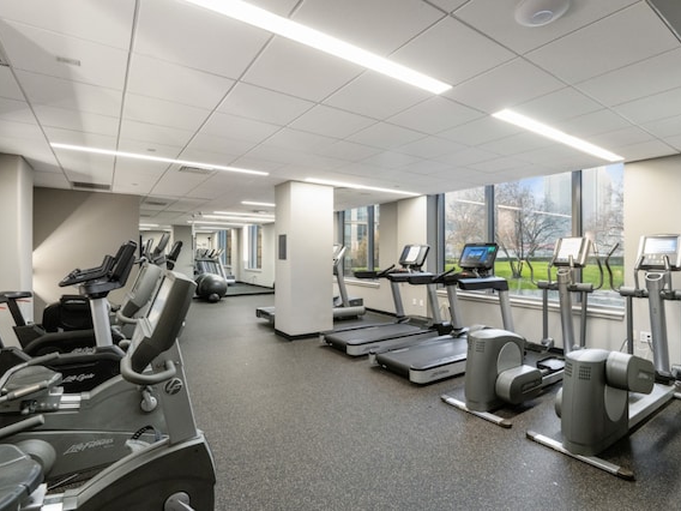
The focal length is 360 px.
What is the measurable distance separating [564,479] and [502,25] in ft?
8.82

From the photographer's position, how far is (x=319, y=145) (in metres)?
3.98

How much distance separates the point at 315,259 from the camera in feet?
19.8

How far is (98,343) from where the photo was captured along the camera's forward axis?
309 centimetres

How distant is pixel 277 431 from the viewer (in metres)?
2.86

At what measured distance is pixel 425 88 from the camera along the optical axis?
8.59ft

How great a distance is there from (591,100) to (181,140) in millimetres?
3781

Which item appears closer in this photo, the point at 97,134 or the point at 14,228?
the point at 97,134

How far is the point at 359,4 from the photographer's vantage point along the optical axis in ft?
5.70

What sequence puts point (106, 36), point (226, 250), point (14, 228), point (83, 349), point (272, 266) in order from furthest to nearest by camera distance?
1. point (226, 250)
2. point (272, 266)
3. point (14, 228)
4. point (83, 349)
5. point (106, 36)

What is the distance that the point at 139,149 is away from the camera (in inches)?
165

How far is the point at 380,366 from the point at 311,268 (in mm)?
2110

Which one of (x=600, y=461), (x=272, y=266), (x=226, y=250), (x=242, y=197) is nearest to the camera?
(x=600, y=461)

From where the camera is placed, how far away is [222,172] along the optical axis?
5.29m

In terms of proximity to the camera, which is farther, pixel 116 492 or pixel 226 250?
pixel 226 250

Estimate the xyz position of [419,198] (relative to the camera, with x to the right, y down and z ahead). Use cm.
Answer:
(161, -116, 737)

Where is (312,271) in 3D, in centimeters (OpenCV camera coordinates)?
(-47, 27, 600)

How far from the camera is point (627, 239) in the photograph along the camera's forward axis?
14.4 ft

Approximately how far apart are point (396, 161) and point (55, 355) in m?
3.93

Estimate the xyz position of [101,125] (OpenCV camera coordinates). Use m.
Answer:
(-2.25, -1.23, 3.41)

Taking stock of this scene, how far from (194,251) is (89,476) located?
9948 mm

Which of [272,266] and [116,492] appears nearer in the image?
[116,492]

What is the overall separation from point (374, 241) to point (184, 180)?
15.8 feet
